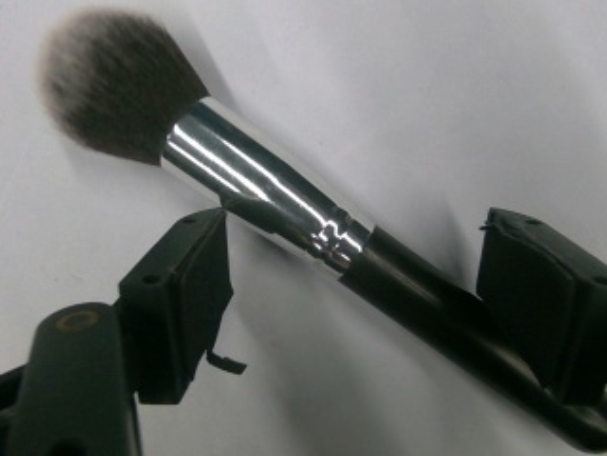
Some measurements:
- Ranked by vertical place in the image, with rank 1 nearest the top edge, which of the brush handle at pixel (391,276) or the shiny metal ferrule at pixel (217,156) has the lower-numbered rank?
A. the shiny metal ferrule
B. the brush handle
- A.
- Which is safer from a crop that removes the top part of the photo, the brush handle at pixel (391,276) or the shiny metal ferrule at pixel (217,156)?
A. the shiny metal ferrule
B. the brush handle
- B.
- In a pixel editor, which arrow, left or right, would you hold to drag a marker placed on the brush handle at pixel (391,276) over to the shiny metal ferrule at pixel (217,156)?
A. left
B. right
- A.
- Suppose the brush handle at pixel (391,276) and the shiny metal ferrule at pixel (217,156) swapped spots. In the image, which side of the shiny metal ferrule at pixel (217,156) would the brush handle at pixel (391,276) then be on: left or right?
A. left
B. right
- A.
